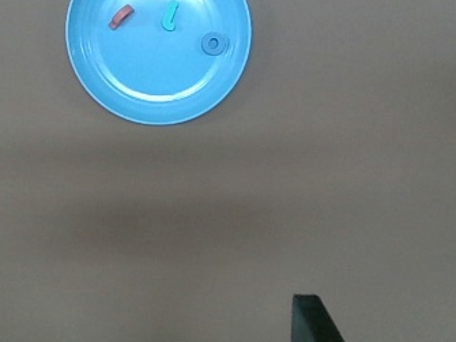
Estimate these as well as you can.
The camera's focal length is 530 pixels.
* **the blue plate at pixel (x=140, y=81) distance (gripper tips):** 17 in
